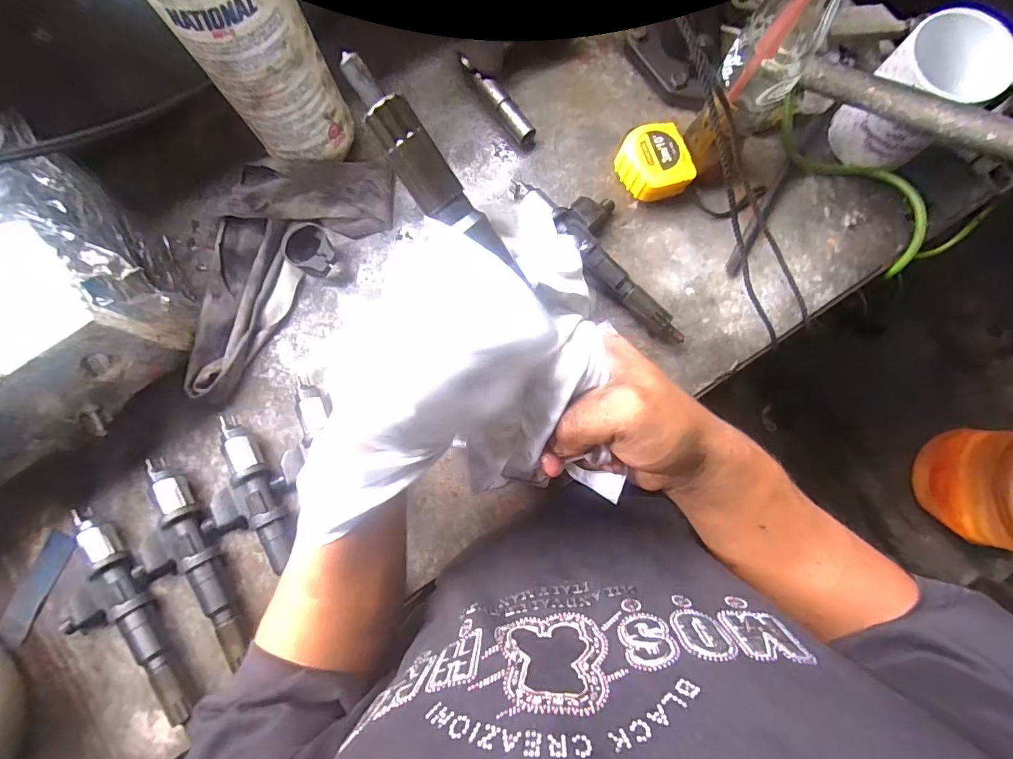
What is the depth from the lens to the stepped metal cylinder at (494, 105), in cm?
44.4
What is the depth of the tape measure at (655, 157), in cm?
42.4
